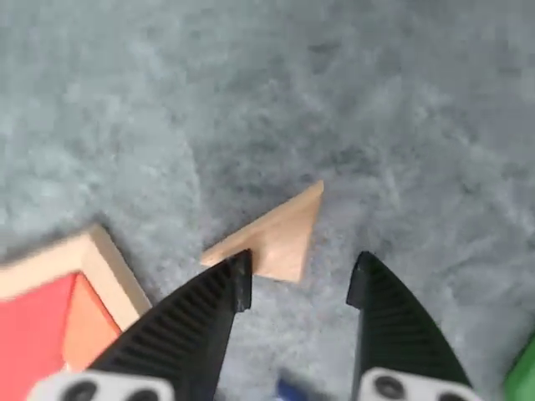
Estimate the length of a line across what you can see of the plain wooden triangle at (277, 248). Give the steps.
Actual span ≈ 2.6 cm
Opposite edges: (259, 217), (298, 282)
Apparent span = √((298 - 259)² + (282 - 217)²) = 76 px
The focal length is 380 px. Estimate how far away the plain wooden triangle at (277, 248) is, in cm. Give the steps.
Depth = focal length · actual span / apparent span = 380 · 2.6 / 76 = 13.0 cm
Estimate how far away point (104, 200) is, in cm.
12.4
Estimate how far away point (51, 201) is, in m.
0.127
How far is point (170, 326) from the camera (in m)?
0.091
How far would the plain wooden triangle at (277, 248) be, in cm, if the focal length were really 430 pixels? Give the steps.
Depth = focal length · actual span / apparent span = 430 · 2.6 / 76 = 14.7 cm
